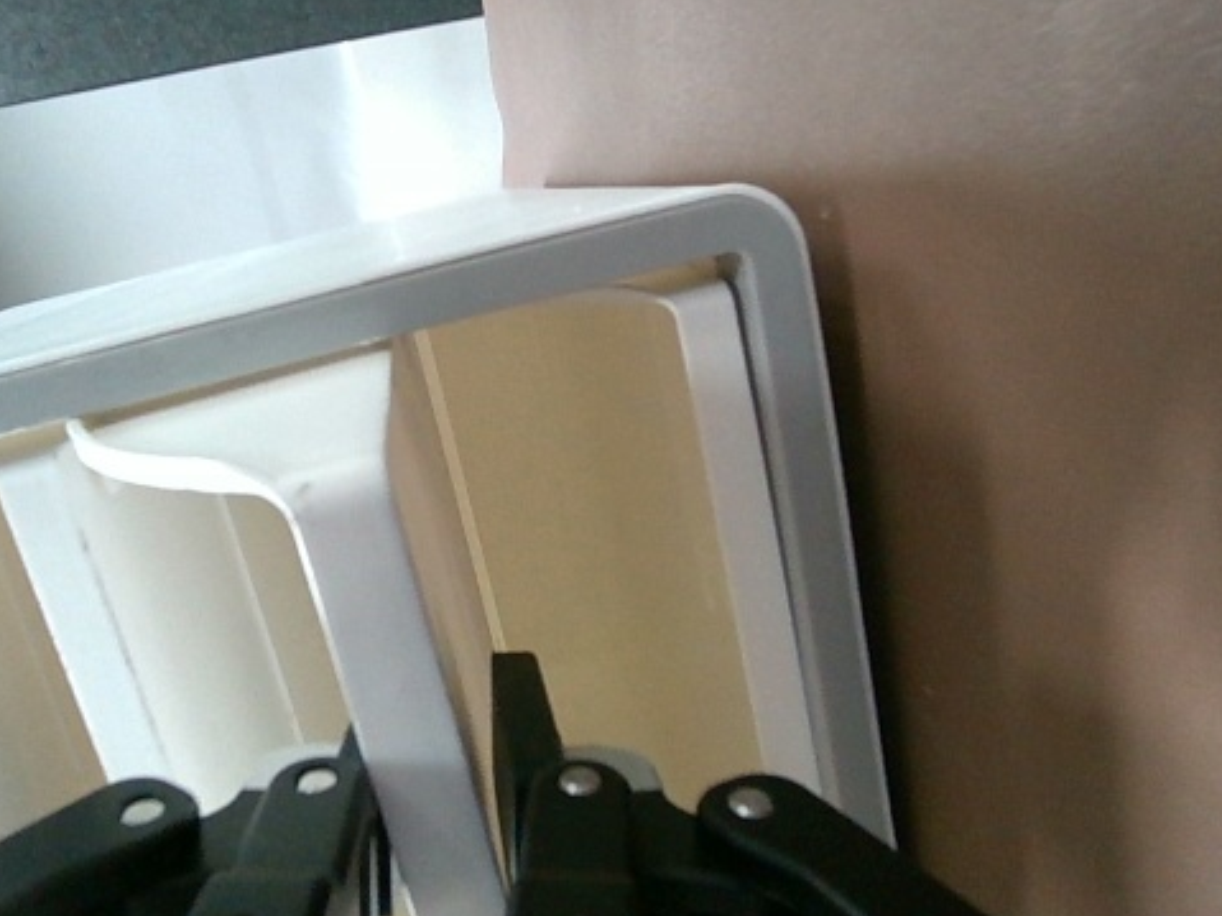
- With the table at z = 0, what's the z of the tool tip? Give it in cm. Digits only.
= 9.2
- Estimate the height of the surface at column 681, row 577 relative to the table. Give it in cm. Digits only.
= 3.6
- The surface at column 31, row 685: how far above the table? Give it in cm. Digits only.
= 21.2
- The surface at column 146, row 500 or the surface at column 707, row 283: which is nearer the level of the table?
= surface at column 707, row 283
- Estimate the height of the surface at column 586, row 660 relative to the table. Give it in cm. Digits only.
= 5.8
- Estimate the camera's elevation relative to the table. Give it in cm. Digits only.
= 8.7
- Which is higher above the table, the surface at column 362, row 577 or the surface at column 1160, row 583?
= surface at column 362, row 577
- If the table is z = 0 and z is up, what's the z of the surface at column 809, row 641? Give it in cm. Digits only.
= 1.8
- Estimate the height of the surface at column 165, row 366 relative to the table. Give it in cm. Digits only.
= 13.1
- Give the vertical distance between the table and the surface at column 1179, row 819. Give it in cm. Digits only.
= 0.0
